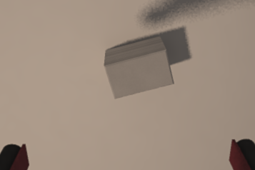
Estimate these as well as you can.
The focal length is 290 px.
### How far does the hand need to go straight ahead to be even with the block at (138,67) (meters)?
Only counting the approach direction, the block at (138,67) is forward of the fingertip plane by 0.101 m.

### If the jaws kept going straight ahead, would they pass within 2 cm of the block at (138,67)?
yes

